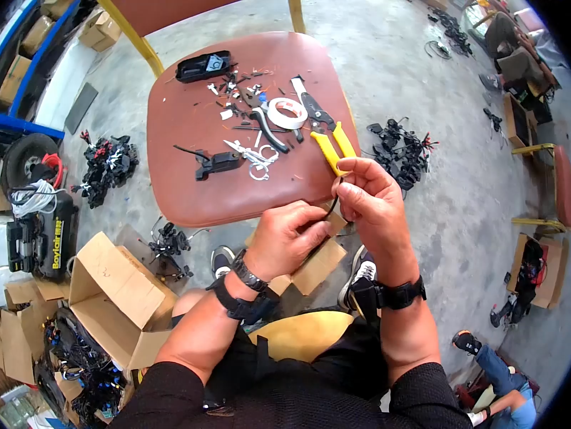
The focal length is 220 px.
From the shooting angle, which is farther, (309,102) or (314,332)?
(314,332)

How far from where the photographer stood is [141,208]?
81.1 centimetres

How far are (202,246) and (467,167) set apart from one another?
1.223 meters

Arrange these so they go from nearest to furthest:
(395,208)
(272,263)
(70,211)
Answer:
(395,208) → (272,263) → (70,211)

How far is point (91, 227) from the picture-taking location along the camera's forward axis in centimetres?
80.9

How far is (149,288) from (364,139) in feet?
3.059

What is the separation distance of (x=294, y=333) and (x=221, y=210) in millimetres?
410

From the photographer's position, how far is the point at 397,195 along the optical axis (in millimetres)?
246

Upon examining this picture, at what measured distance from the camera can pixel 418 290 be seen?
0.827 feet

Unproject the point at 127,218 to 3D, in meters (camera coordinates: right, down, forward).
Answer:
(-0.746, 0.014, 0.845)

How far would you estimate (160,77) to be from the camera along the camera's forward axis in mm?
360

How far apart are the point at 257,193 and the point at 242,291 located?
15.0cm

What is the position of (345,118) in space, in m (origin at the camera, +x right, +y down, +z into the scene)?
(0.104, -0.163, 0.340)

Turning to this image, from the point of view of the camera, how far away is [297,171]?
338 millimetres

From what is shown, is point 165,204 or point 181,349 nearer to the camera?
point 181,349

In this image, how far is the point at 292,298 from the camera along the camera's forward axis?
829 mm

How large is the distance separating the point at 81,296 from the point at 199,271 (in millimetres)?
566

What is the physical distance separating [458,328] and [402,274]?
1.056 meters

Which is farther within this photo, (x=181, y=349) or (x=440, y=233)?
(x=440, y=233)

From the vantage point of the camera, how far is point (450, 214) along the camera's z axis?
759 millimetres

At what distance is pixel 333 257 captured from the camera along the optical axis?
65.8cm

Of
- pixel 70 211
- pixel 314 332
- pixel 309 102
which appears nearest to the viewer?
pixel 309 102

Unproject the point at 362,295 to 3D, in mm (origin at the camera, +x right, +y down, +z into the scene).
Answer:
(109, 112, 279)
